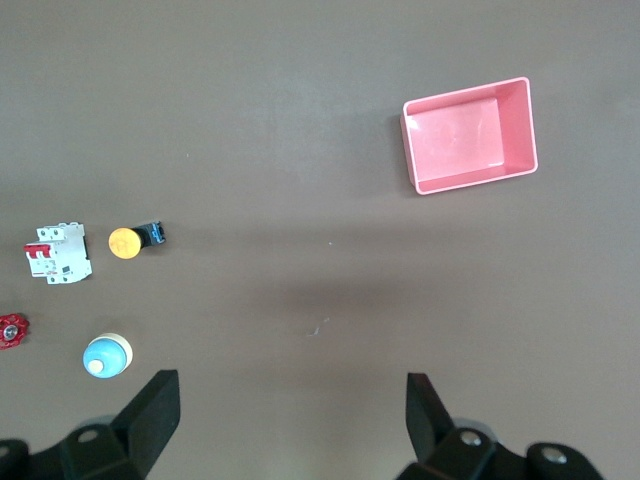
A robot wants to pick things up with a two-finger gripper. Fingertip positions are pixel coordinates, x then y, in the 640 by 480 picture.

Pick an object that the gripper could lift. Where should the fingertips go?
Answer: [[91, 333], [130, 371]]

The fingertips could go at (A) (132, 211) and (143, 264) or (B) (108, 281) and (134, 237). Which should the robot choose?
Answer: A

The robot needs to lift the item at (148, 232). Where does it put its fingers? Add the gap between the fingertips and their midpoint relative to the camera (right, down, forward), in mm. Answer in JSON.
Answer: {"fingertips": [[126, 218], [146, 259]], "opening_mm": 59, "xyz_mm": [-243, -3, 503]}

